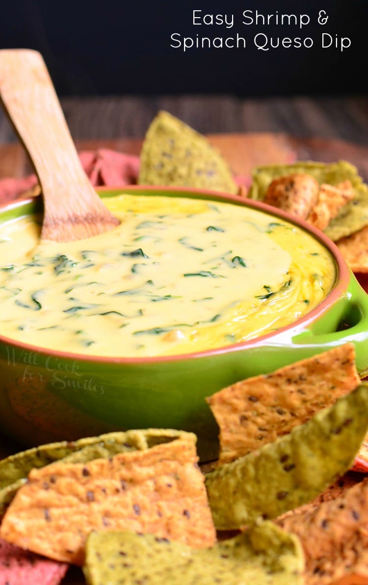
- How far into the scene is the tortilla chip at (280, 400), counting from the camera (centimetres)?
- Its depth is about 38.5 centimetres.
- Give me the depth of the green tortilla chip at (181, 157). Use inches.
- The depth is 23.3 inches.
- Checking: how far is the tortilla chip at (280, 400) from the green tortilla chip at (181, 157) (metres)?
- Close to 0.233 metres.
